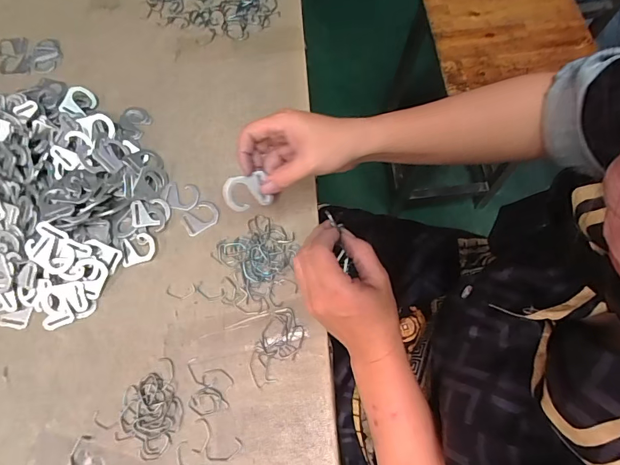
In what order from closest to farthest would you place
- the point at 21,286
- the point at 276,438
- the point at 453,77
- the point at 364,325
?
the point at 364,325
the point at 276,438
the point at 21,286
the point at 453,77

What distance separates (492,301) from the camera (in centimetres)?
31.7

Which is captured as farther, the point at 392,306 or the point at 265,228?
the point at 265,228

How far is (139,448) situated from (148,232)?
23.3 centimetres

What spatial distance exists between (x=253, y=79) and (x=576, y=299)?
1.536ft

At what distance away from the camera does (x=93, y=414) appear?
1.416ft

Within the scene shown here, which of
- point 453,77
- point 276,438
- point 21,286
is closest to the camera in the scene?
point 276,438

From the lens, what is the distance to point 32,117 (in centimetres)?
52.6

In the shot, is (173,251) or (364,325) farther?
(173,251)

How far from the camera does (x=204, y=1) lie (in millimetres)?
619

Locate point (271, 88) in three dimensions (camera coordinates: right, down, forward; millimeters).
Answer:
(-52, -196, 560)

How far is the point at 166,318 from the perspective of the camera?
46.2cm

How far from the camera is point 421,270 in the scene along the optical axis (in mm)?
601

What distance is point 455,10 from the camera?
2.748 ft

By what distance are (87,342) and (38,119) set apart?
0.955ft

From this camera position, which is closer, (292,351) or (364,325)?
(364,325)

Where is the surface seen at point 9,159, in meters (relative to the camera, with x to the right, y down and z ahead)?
(-0.352, -0.085, 0.480)

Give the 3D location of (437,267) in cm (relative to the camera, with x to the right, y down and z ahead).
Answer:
(18.3, 5.0, 59.0)

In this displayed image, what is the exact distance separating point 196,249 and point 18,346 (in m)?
0.220

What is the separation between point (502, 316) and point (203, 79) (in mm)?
485

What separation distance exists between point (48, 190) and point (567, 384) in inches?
20.23

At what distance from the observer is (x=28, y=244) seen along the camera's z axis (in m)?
0.462

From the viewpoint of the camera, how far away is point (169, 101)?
22.32 inches
